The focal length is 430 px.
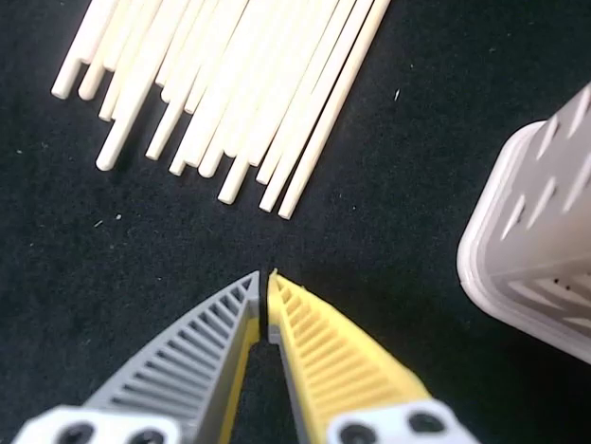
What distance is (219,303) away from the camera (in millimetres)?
119

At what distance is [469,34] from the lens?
0.168 meters

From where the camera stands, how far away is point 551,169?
11.5 cm

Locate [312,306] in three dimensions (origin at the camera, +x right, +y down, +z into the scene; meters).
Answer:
(0.005, 0.023, 0.119)

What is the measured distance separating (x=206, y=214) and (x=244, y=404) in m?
0.067

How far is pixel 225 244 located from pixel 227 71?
6.7cm

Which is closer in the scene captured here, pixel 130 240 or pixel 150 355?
pixel 150 355

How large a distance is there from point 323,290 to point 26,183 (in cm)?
11.9

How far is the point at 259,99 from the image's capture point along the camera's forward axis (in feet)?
0.534

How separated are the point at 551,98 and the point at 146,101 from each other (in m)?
0.152

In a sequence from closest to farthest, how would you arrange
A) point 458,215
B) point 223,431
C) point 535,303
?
point 223,431 → point 535,303 → point 458,215

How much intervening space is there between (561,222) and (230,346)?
0.259 ft

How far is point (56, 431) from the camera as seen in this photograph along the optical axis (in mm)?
70

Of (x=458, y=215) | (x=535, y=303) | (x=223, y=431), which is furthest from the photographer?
(x=458, y=215)

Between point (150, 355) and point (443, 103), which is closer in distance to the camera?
point (150, 355)

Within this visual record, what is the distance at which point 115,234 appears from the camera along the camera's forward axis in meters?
0.157

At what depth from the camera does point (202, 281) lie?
0.499 feet

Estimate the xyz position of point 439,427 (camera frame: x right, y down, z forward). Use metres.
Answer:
(0.025, 0.035, 0.075)

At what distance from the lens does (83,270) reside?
155 mm

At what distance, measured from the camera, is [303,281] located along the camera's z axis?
151 millimetres

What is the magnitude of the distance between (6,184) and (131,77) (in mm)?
63

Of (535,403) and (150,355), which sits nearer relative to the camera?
(150,355)

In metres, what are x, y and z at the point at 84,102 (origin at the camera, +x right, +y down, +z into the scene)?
(-0.083, -0.047, 0.168)
